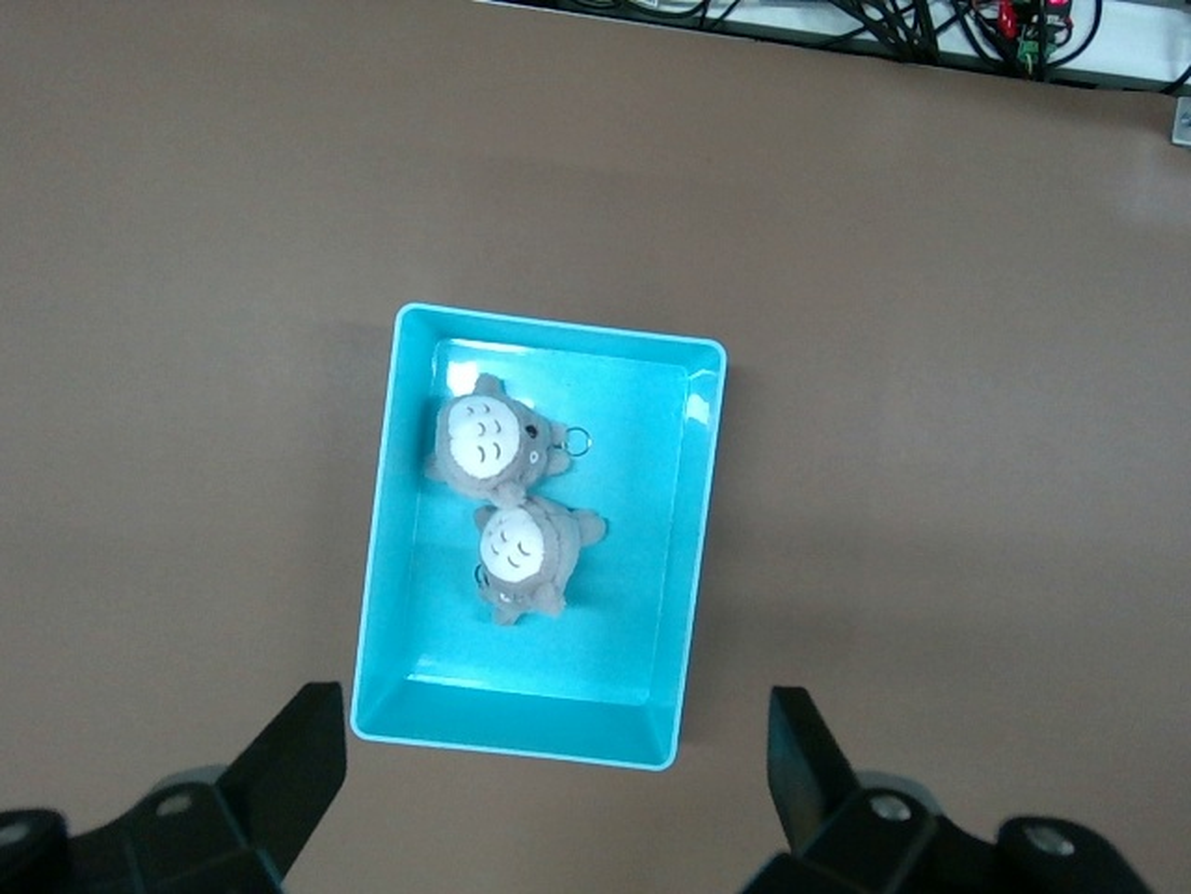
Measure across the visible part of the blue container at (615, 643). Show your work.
True size ≈ 24.7 cm
Edge pixels: (372, 519), (701, 560)
Size in the image = sqrt((701 - 372)^2 + (560 - 519)^2) = 332 px
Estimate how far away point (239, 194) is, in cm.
61.2
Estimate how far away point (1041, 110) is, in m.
0.634
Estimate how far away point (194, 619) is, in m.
0.622
